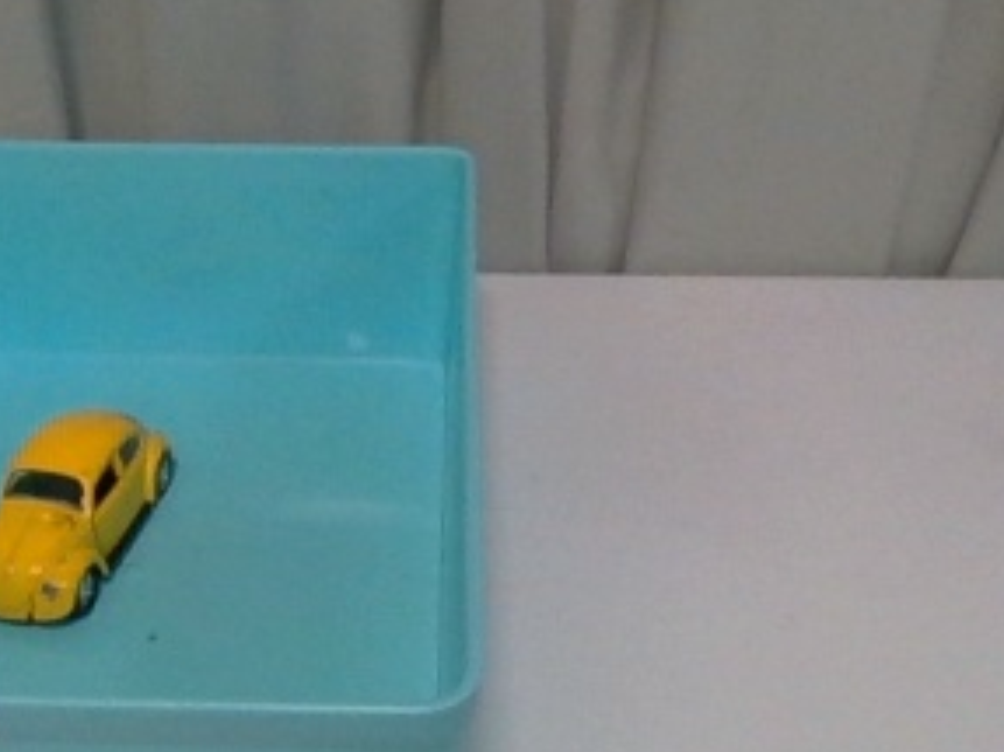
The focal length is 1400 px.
Input: To slide the toy to the horizontal centre of the photo, which way should it move, left or right?
Output: Right
Input: Relative to the toy, is steering to the right a move toward or away from it?
Output: Away from
